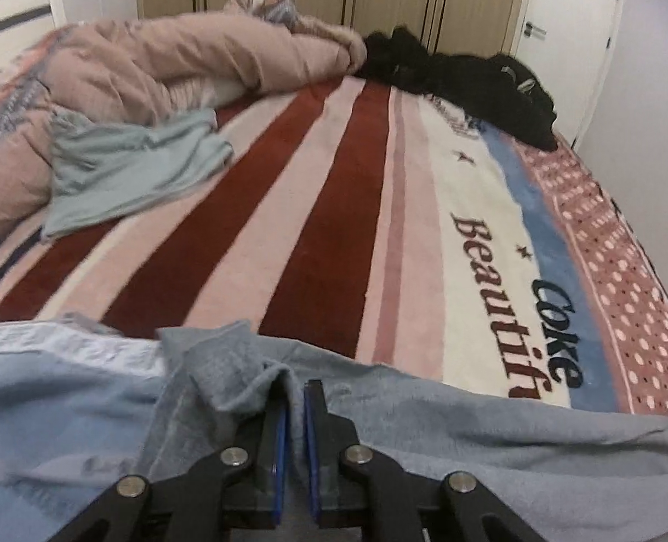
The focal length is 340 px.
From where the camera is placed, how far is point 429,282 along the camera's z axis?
0.32 m

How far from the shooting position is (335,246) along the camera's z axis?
33.3 centimetres

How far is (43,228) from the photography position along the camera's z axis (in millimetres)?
301

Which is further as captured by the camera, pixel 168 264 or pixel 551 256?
pixel 551 256

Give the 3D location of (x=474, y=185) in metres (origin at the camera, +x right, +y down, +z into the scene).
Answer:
(0.218, -0.134, 0.474)

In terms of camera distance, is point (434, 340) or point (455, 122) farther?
point (455, 122)

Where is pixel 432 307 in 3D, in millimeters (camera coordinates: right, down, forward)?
(90, 32, 294)

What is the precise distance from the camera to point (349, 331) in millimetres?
260

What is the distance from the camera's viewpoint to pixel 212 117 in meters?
0.47

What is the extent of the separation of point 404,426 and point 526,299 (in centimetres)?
22.1

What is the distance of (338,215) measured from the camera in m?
0.37

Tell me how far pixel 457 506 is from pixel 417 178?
45.2cm

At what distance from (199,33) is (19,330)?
592 mm

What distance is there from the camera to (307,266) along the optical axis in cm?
30.7

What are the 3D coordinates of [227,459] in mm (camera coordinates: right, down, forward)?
(-24, 44, 67)

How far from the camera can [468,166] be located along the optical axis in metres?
0.52

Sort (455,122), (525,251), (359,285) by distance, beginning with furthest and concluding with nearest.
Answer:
(455,122)
(525,251)
(359,285)

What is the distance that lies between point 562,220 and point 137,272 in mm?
603

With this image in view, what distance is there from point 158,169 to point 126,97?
15.3 cm

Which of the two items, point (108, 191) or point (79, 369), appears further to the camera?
point (108, 191)

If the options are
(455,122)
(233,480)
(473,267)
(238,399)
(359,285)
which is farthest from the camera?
(455,122)

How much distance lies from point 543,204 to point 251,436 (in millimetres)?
578

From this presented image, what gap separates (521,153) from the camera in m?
0.64
